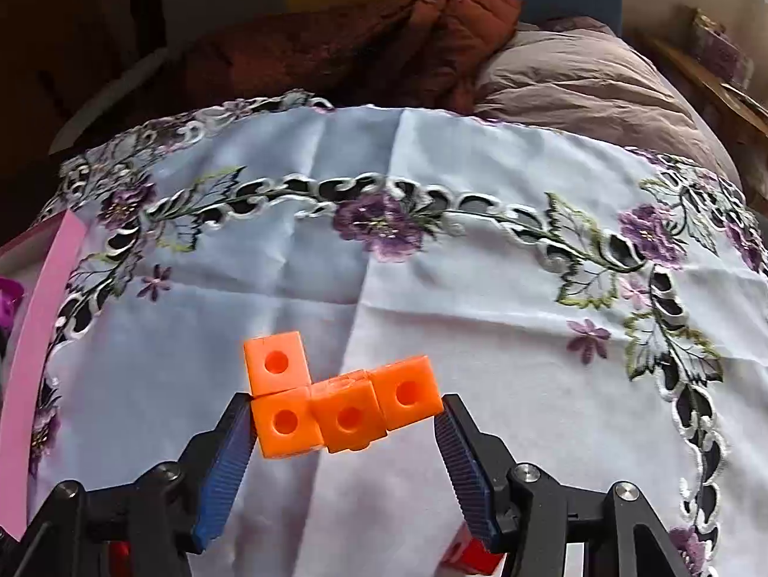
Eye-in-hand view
When the orange toy at pixel (346,409) and the worktop cloth are compared by distance to the camera, the closer is the orange toy.
A gripper closing on the orange toy at pixel (346,409) needs an opening of about 18 millimetres.
The breadth of the orange block at pixel (277,364) is about 19 millimetres.
In this image, the depth of the orange block at pixel (277,364) is roughly 116 millimetres.
The Euclidean distance from the orange toy at pixel (346,409) to the orange block at pixel (277,364) measures 28 millimetres.
